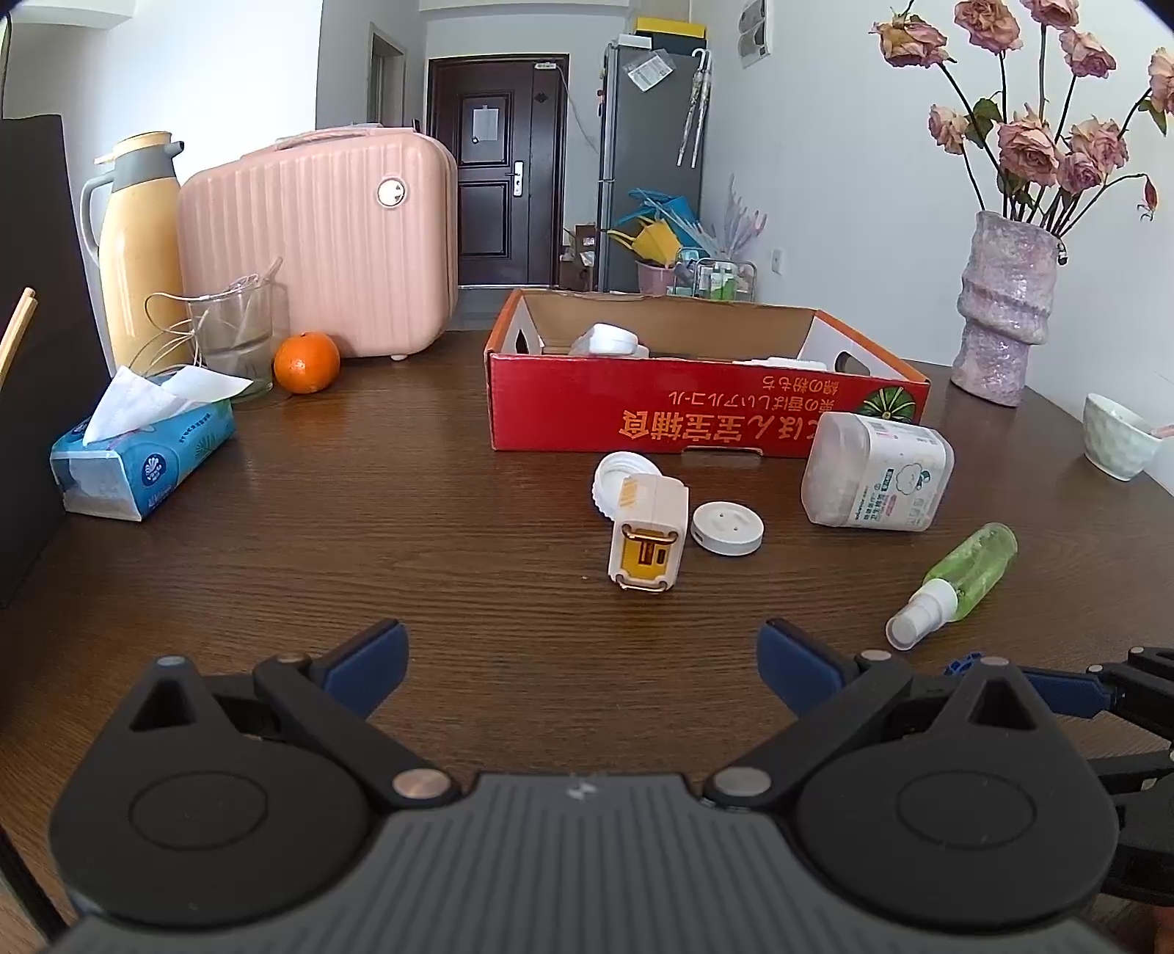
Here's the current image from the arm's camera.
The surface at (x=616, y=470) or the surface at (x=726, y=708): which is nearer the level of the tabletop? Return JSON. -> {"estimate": "surface at (x=726, y=708)"}
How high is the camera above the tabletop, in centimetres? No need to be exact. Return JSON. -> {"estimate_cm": 17}
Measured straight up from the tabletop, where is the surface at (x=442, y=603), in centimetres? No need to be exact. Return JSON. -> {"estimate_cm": 0}
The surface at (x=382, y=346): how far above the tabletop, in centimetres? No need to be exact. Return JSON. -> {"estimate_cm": 2}
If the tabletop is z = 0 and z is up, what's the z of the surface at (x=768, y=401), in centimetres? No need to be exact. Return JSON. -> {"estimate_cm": 5}
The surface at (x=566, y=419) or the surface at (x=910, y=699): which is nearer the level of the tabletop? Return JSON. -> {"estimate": "surface at (x=566, y=419)"}
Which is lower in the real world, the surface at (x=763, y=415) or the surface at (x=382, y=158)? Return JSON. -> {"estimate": "surface at (x=763, y=415)"}
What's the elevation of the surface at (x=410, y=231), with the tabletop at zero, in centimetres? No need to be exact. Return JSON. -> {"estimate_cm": 14}
